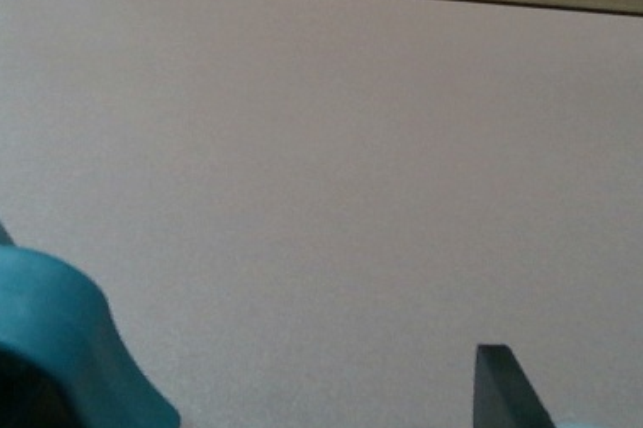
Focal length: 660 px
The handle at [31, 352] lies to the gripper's left.
